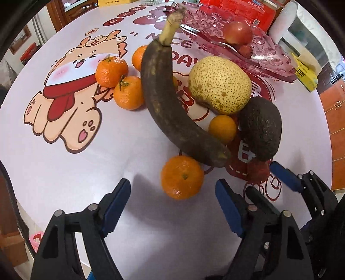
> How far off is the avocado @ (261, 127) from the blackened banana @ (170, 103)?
approx. 96 millimeters
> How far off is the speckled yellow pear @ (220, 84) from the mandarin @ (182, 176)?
approx. 90 millimeters
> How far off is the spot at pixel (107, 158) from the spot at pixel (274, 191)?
approx. 233 millimeters
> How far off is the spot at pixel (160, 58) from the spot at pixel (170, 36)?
approx. 22 millimeters
